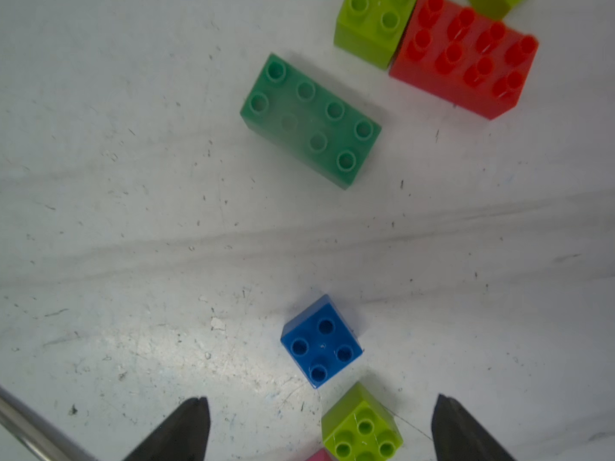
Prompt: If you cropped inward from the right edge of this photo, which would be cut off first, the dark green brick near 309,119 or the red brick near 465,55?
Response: the red brick

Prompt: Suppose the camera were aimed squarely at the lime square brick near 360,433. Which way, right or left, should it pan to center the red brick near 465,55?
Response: right

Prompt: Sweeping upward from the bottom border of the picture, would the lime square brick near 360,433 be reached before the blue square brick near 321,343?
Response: yes

